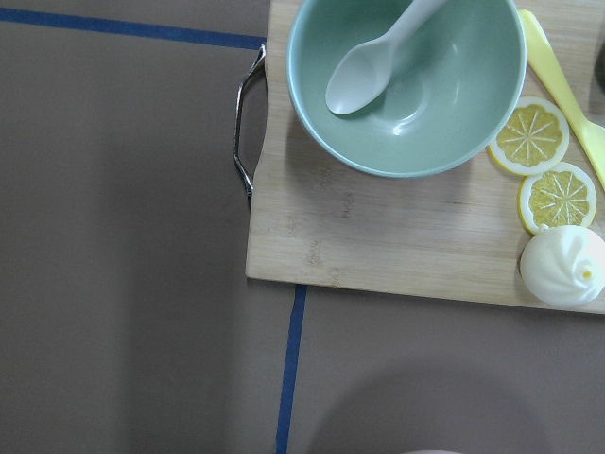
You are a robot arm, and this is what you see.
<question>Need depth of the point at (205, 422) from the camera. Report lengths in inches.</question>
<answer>13.6</answer>
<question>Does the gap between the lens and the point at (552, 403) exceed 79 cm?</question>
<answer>No.</answer>
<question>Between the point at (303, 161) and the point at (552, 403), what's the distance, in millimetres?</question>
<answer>272</answer>
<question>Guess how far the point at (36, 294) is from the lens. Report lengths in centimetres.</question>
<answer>34.3</answer>
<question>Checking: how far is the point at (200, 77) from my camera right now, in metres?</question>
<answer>0.333</answer>
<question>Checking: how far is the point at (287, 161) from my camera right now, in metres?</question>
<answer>0.328</answer>
